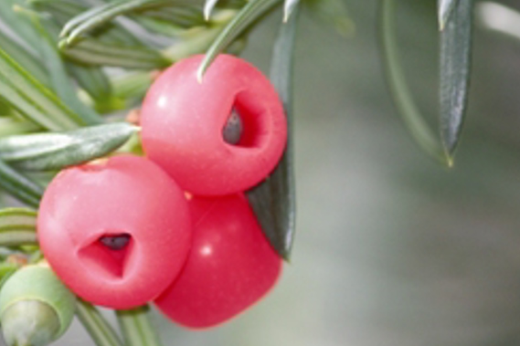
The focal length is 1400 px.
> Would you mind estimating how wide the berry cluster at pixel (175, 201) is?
1.8 centimetres
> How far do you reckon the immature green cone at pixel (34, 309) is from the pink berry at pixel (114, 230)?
0.7 centimetres
